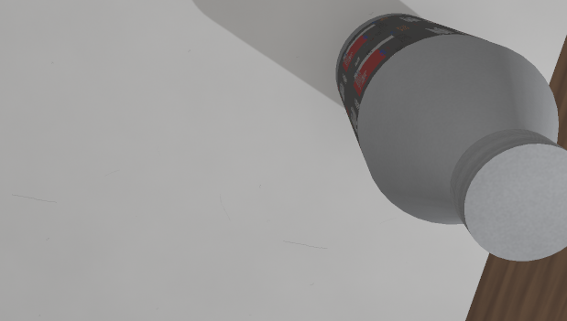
1. Compared with the bottle seen at (x=451, y=123), is the point at (x=343, y=185) farther from the camera?
Yes.
2. Tell me if the point at (x=70, y=60) is beyond 64 cm from the camera.
No.
3. What's the distance from my viewpoint to the point at (x=241, y=18)?
The point at (x=241, y=18) appears at a camera distance of 30.7 cm.
